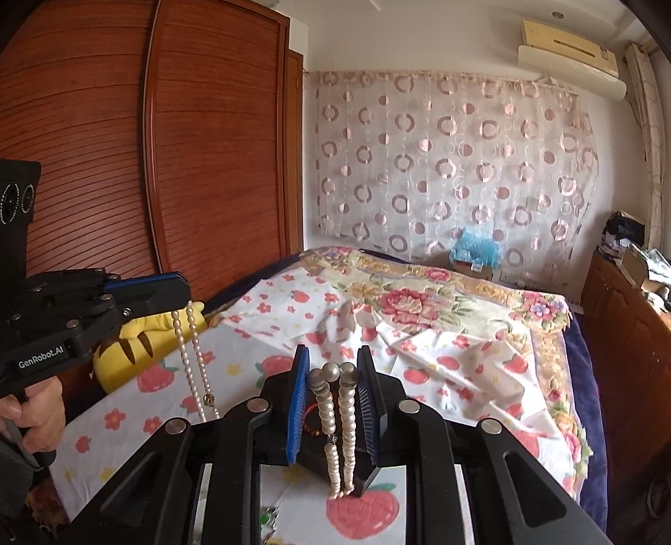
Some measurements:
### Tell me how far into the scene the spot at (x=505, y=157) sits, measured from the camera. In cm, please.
149.7 centimeters

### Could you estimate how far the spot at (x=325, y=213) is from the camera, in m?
2.355 meters

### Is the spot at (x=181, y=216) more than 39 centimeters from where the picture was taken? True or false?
true

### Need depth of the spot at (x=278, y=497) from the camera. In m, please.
0.217 meters

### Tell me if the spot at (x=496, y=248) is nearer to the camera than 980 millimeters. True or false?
false

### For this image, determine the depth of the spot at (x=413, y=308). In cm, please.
109.4 centimeters

